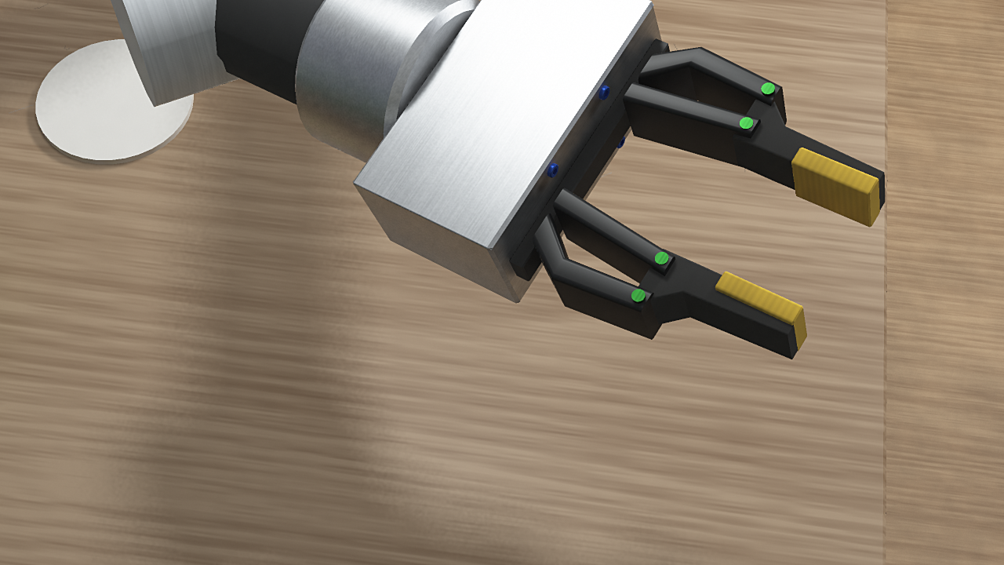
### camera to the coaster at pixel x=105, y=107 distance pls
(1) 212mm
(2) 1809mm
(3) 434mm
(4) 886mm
(4) 886mm

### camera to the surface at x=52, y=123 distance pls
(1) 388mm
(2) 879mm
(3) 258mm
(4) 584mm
(2) 879mm

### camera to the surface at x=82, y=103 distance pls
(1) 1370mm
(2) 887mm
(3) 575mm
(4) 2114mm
(2) 887mm

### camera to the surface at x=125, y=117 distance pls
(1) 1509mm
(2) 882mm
(2) 882mm

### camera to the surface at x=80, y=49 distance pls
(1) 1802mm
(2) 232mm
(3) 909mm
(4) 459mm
(3) 909mm

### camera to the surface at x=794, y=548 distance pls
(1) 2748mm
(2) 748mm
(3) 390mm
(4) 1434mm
(2) 748mm

